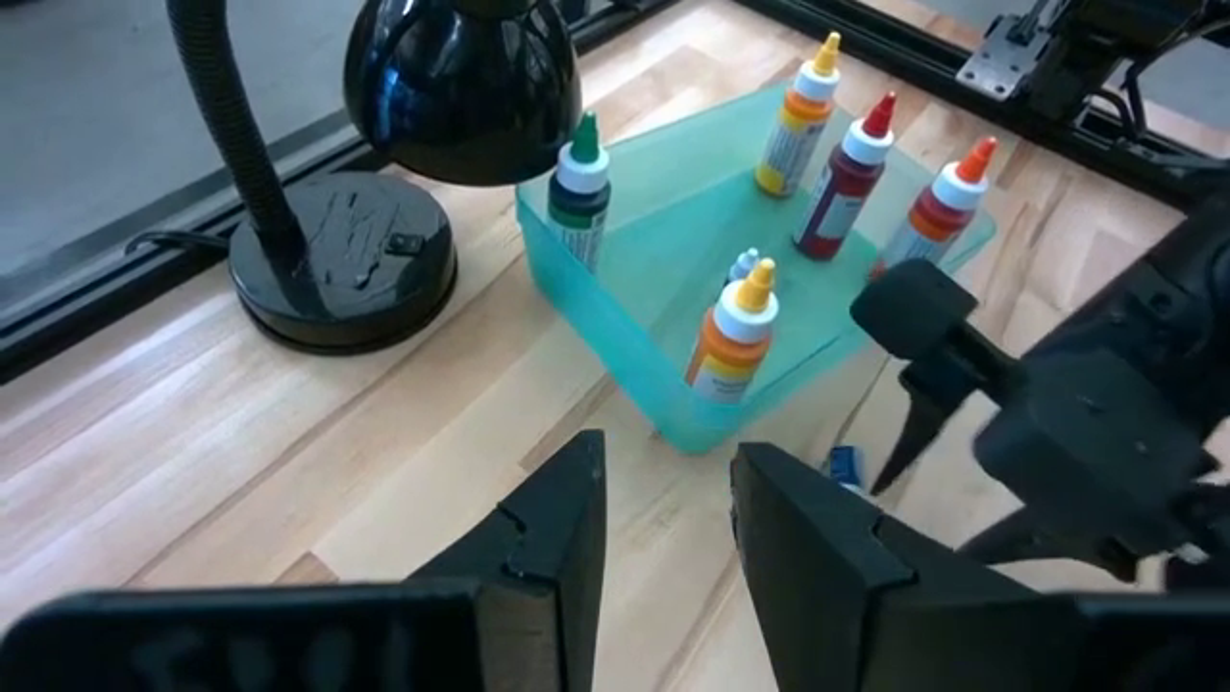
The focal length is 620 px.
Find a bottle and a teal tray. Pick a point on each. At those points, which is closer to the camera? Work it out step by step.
Bottle: at (852, 172), depth ~ 38.4 cm
Teal tray: at (688, 212), depth ~ 45.4 cm
Compare the depths: 38.4 < 45.4
Closer to the camera: bottle
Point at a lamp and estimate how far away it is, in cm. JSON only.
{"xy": [464, 83], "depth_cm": 28.9}
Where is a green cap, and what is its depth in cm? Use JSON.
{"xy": [587, 147], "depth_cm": 32.5}
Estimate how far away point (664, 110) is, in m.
0.528
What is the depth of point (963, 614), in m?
0.048
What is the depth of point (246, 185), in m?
0.323
